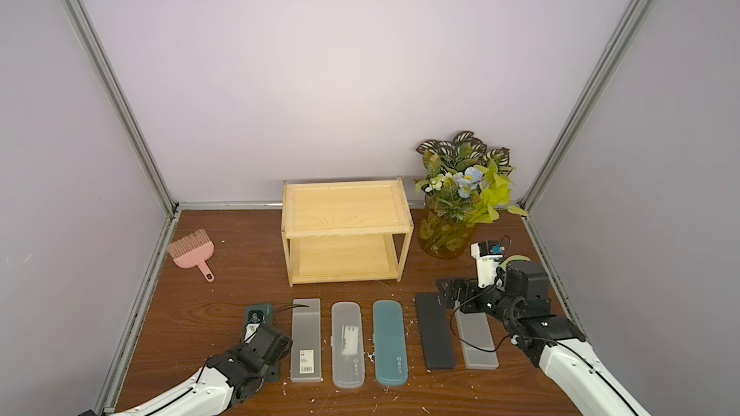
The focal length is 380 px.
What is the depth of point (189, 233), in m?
1.17
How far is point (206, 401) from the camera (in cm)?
54.7
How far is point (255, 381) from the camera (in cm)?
64.1
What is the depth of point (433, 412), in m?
0.83
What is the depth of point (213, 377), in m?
0.59
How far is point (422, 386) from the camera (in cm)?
86.3
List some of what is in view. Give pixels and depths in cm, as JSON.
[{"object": "rounded translucent pencil case", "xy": [347, 343], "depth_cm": 90.8}, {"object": "tall translucent white pencil case", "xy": [476, 333], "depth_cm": 92.5}, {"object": "teal pencil case", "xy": [388, 315], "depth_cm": 97.4}, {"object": "black pencil case", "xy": [436, 341], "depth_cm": 92.4}]
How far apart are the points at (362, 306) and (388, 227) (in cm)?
23.2
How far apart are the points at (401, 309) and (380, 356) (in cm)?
14.5
